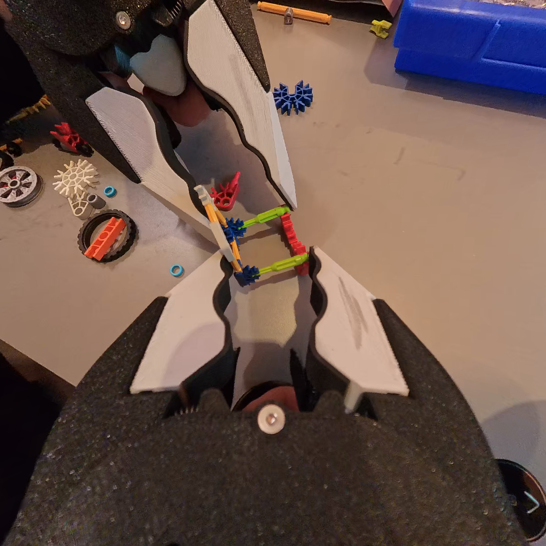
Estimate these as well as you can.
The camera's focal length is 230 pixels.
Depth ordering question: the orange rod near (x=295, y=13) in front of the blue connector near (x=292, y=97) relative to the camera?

nope

